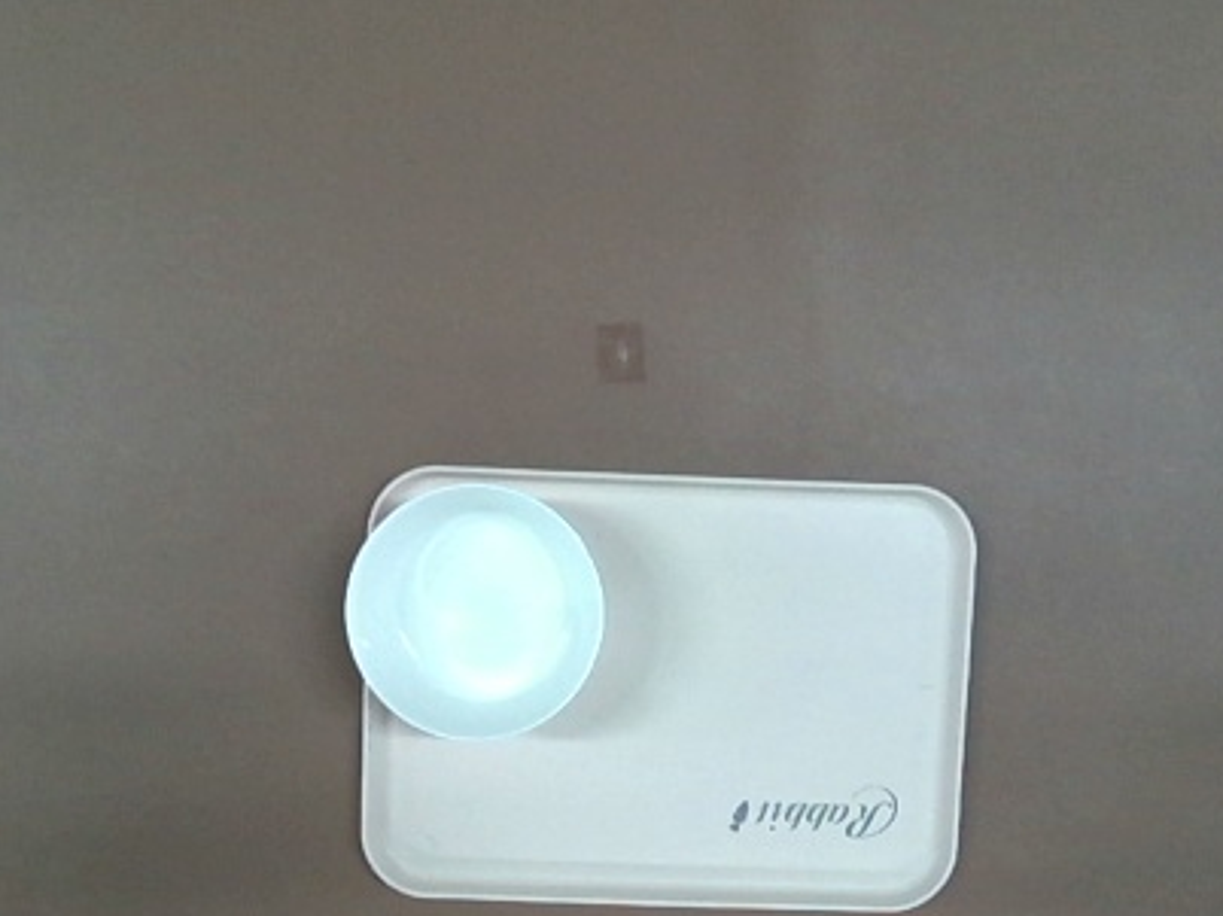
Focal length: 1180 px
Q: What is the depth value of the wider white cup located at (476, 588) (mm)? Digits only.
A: 579
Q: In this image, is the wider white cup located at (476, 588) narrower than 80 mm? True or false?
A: false
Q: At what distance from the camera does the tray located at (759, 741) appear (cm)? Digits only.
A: 60.7
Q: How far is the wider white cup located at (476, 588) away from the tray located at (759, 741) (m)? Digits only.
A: 0.165
